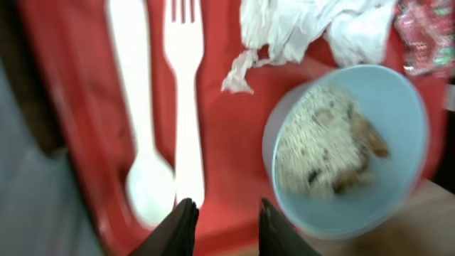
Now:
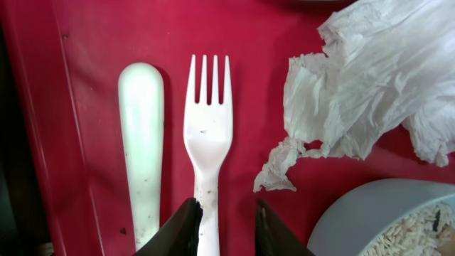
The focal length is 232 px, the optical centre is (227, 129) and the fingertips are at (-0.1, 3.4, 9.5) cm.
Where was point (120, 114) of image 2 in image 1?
[111, 31]
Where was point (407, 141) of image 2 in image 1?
[329, 53]
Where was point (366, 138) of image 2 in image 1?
[299, 45]
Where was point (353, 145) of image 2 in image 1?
[291, 52]
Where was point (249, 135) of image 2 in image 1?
[216, 50]
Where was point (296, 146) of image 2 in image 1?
[251, 55]
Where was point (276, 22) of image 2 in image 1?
out of view
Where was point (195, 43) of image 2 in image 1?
out of view
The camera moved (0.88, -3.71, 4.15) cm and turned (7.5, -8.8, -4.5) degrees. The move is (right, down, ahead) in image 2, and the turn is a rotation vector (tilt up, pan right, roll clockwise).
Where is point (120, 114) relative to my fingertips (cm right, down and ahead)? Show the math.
Same point in image 1: (111, 31)
Lens distortion: small
Corrected for the turn = (111, 31) rotated by (-7.5, 8.8, 4.5) degrees = (163, 63)
Parallax in y = 63 − 114 = -51 px
Pixels from centre = 63 − 129 = -66 px
Depth = (focal length × move down − pixels from centre × move ahead) ÷ parallax = (232 × (-3.71) − (-66) × 4.15) ÷ (-51) = (-860.72 − (-273.9)) ÷ (-51) = -586.82 ÷ (-51) = 11.5 cm
Right of the camera = (x − centre x) × depth ÷ focal length = (120 − 227) × 11.5 ÷ 232 = -5.3 cm
Down from the camera = (y − centre y) × depth ÷ focal length = (114 − 129) × 11.5 ÷ 232 = -0.7 cm
Offset = (right, down, depth) − fingertips = (-5.3, -0.7, 11.5) − (-0.1, 3.4, 9.5) = (-5.2, -4.1, 2.0) cm
Between the fingers? no
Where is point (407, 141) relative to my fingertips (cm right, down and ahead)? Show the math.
Same point in image 1: (329, 53)
Lens distortion: small
Corrected for the turn = (329, 53) rotated by (-7.5, 8.8, 4.5) degrees = (376, 90)
Parallax in y = 90 − 141 = -51 px
Pixels from centre = 90 − 129 = -39 px
Depth = (focal length × move down − pixels from centre × move ahead) ÷ parallax = (232 × (-3.71) − (-39) × 4.15) ÷ (-51) = (-860.72 − (-161.85)) ÷ (-51) = -698.87 ÷ (-51) = 13.7 cm
Right of the camera ≈ 10.8 cm
Down from the camera ≈ 0.8 cm
Offset = (right, down, depth) − fingertips = (10.8, 0.8, 13.7) − (-0.1, 3.4, 9.5) = (10.9, -2.6, 4.2) cm
Between the fingers? no
